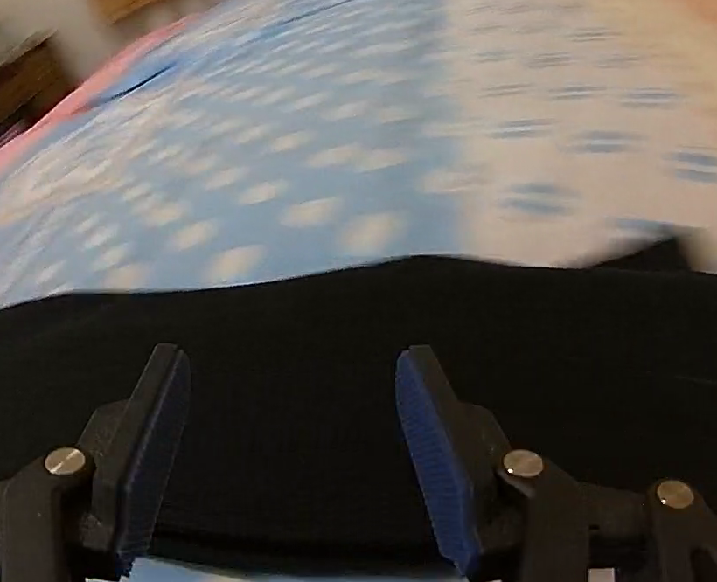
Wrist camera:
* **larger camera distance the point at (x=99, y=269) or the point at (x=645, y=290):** The point at (x=99, y=269)
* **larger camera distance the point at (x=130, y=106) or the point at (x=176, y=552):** The point at (x=130, y=106)
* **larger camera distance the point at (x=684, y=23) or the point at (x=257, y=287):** The point at (x=684, y=23)
